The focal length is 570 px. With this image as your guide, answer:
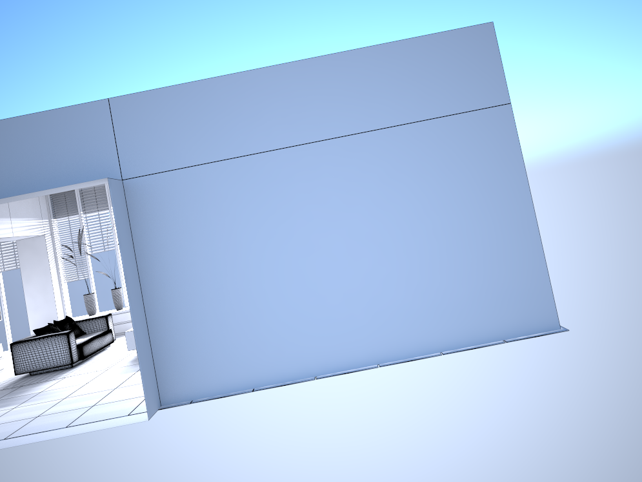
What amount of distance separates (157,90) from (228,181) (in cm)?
116

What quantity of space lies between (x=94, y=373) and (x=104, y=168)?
362cm

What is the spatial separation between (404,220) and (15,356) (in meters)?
6.46

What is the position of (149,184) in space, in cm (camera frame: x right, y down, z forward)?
(-169, -56, 559)

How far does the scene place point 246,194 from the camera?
18.3 ft

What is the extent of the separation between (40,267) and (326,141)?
28.1 ft

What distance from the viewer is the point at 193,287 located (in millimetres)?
5626

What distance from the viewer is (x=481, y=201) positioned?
5.51 m

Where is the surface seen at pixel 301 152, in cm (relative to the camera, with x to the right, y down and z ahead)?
(-19, -86, 553)

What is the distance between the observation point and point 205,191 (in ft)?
18.3

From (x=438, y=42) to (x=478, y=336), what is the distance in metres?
2.88

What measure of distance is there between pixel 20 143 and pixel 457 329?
4.67 metres

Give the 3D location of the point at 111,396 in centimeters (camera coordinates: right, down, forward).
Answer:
(-231, 170, 651)

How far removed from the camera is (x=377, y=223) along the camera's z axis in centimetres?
554

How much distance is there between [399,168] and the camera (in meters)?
5.51

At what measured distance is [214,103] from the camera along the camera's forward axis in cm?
554

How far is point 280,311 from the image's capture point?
561cm

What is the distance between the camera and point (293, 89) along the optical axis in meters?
5.51
